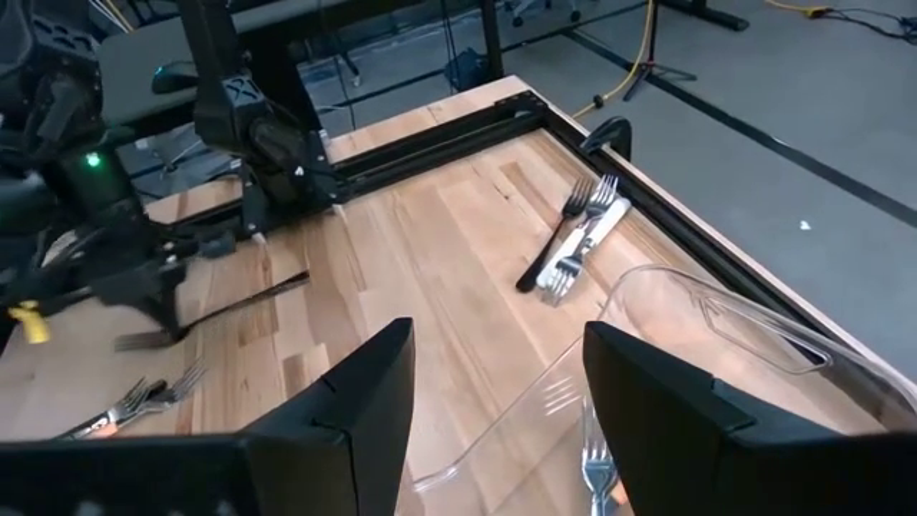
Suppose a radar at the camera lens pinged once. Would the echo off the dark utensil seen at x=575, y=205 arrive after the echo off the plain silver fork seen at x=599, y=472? Yes.
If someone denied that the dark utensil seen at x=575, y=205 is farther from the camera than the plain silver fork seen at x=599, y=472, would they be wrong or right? Wrong.
